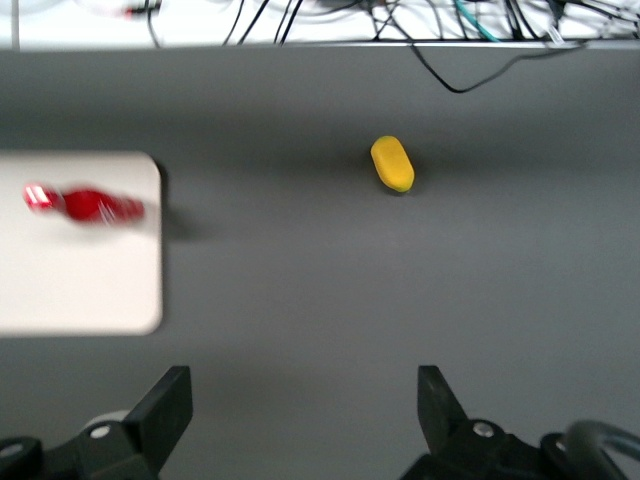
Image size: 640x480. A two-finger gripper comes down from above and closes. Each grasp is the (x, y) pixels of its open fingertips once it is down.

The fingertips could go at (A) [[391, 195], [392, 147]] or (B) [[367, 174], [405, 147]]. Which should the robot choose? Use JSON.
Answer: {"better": "B", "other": "finger_hits_object"}

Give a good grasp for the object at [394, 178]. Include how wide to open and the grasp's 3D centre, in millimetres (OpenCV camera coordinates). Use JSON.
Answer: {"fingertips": [[368, 176], [411, 156]], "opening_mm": 70, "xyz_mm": [96, -109, 571]}

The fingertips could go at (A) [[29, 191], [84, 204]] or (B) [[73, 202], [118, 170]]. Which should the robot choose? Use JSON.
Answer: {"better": "A", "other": "finger_hits_object"}

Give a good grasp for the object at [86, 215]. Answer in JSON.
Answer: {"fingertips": [[50, 174], [74, 224]]}

